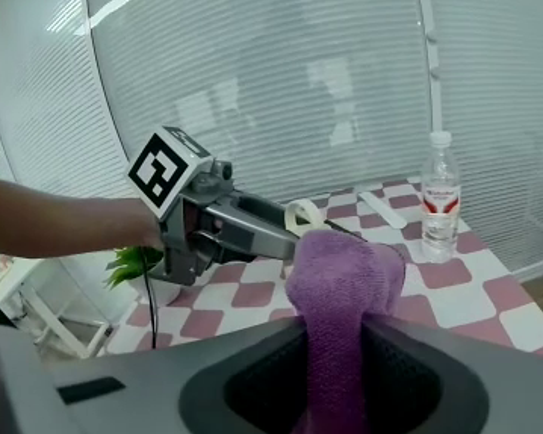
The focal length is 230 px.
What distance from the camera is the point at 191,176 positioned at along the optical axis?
0.215 meters

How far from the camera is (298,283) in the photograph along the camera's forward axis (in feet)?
0.344

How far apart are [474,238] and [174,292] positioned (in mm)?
654

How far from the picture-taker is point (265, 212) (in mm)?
294

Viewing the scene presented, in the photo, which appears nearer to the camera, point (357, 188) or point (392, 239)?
point (392, 239)

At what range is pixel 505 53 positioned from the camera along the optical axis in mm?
362

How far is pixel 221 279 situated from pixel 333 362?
46.7 centimetres

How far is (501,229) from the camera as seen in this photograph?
652mm

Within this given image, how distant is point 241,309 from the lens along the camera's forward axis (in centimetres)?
42.8

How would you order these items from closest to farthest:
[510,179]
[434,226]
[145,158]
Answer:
[145,158]
[434,226]
[510,179]

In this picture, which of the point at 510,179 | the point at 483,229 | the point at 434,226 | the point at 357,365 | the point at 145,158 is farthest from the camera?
the point at 483,229

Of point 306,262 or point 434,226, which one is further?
point 434,226

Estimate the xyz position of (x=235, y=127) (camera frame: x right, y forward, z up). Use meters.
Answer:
(-0.125, 0.725, 0.283)

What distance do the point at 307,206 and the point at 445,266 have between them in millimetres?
297

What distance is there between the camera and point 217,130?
2.439 feet

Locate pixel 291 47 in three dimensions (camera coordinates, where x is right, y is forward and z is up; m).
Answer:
(0.030, 0.565, 0.483)

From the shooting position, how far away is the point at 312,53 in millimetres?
561

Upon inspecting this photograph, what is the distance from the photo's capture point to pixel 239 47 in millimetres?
597

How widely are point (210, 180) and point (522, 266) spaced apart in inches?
56.69

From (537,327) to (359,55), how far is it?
2.427 feet

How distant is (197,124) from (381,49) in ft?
2.048

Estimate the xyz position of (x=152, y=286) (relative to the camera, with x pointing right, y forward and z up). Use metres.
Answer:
(-0.256, 0.480, -0.145)

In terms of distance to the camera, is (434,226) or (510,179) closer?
(434,226)
